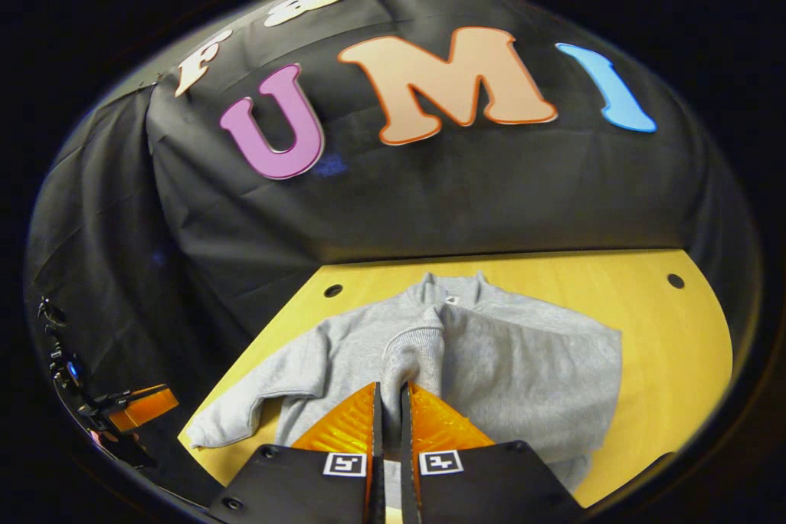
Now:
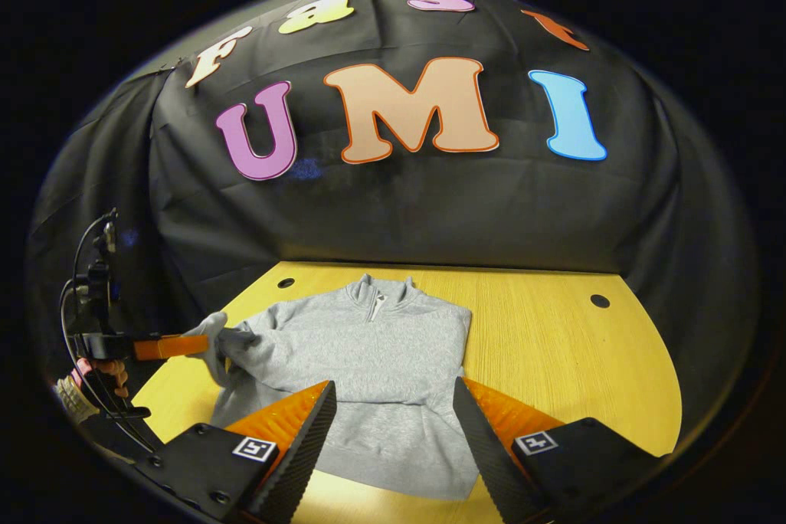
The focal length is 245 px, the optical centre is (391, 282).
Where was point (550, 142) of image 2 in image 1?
[605, 113]
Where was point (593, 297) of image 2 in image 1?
[669, 277]
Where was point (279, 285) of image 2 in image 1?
[325, 294]
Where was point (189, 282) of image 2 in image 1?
[224, 299]
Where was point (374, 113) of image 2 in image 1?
[410, 86]
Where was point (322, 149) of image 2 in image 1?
[355, 133]
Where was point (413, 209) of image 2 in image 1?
[474, 192]
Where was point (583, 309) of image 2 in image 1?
[664, 292]
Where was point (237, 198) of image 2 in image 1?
[262, 202]
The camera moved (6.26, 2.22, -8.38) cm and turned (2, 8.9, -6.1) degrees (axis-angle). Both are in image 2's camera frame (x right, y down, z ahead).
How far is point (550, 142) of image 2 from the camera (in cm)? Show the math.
In image 1: (605, 113)
Lens distortion: too large to triangulate
Depth by eye ≈ 37.4 cm
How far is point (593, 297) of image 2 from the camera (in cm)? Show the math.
In image 1: (669, 277)
Lens distortion: too large to triangulate
Depth by eye ≈ 42.3 cm
